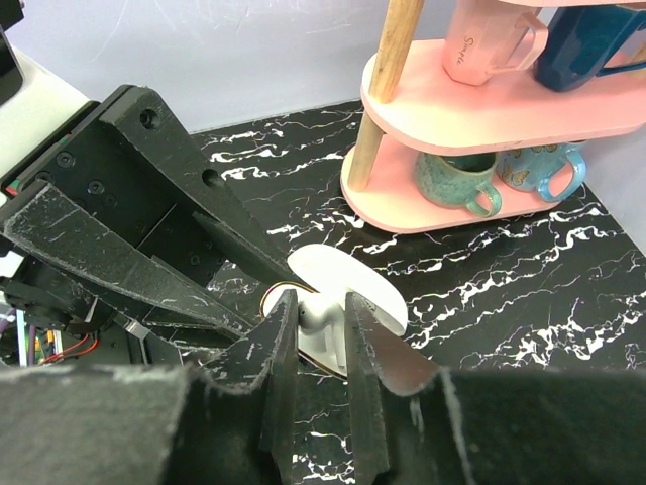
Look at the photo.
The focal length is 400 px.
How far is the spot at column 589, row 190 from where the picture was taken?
67.5 centimetres
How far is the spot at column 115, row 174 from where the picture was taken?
15.9 centimetres
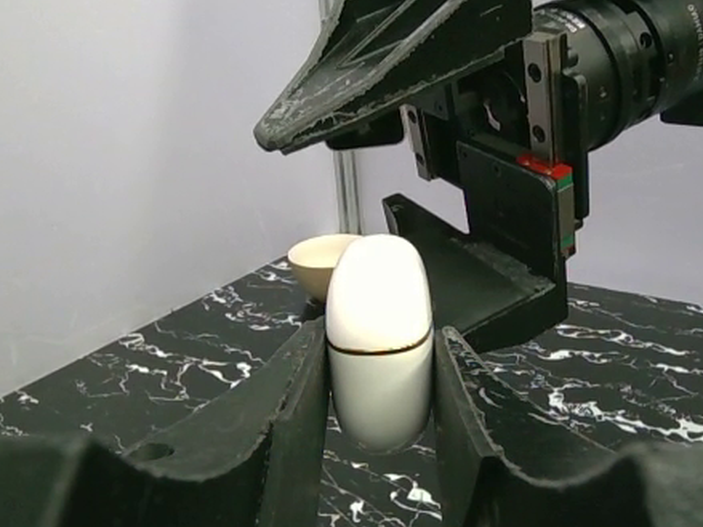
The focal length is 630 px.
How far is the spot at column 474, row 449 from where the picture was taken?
7.7 centimetres
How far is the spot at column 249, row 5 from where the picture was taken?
83.2 centimetres
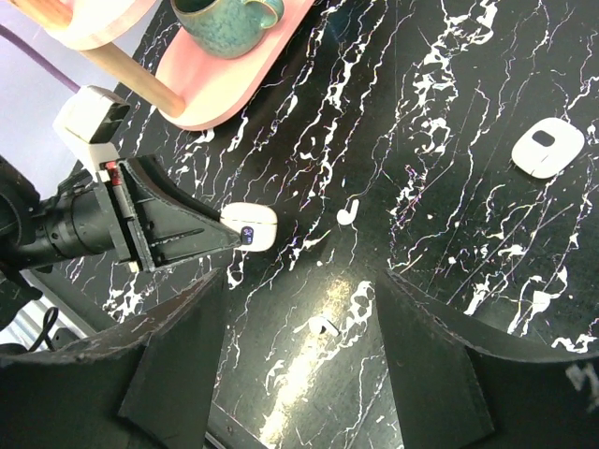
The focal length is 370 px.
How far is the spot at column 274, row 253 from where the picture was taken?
42.9 centimetres
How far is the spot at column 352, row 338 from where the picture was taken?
37.3 centimetres
